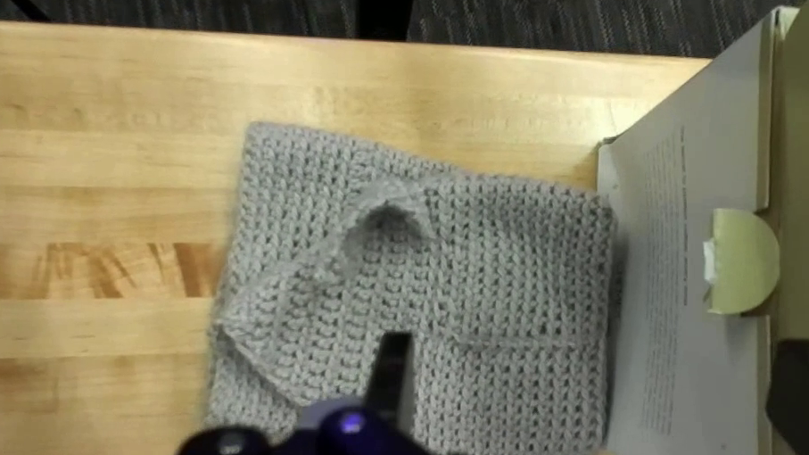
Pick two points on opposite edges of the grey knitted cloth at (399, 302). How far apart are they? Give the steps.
True size ~ 18.4 cm
Endpoints: (223, 270), (609, 342)
Size in pixels = sqrt((609 - 223)**2 + (342 - 270)**2) = 393 px
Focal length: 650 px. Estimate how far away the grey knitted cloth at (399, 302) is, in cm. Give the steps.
Distance from the camera = focal length * true size / size in pixels = 650 * 18.4 / 393 = 30.4 cm
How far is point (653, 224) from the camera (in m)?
0.284
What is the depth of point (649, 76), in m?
0.357
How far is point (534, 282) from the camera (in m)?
0.311
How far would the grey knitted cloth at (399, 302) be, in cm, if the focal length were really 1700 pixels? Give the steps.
Distance from the camera = focal length * true size / size in pixels = 1700 * 18.4 / 393 = 79.6 cm
